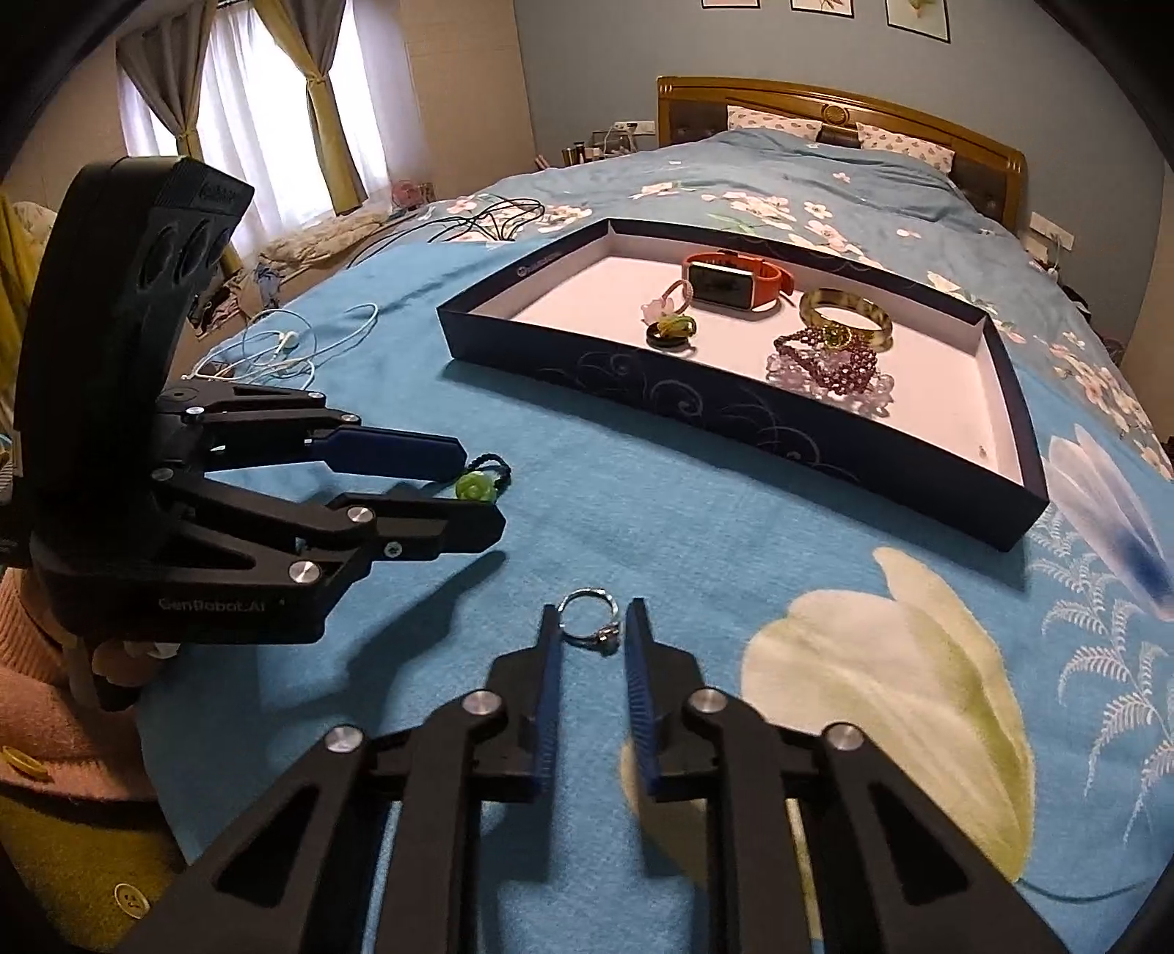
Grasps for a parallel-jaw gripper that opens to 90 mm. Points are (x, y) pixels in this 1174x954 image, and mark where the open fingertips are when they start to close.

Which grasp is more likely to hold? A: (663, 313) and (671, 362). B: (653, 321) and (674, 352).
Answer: B

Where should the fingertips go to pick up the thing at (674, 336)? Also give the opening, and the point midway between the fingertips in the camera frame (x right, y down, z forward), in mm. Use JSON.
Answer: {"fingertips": [[636, 324], [712, 349]], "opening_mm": 47, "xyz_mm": [44, -91, 223]}

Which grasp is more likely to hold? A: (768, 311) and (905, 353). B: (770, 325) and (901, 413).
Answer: B

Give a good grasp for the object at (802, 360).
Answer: [[743, 339], [900, 390]]

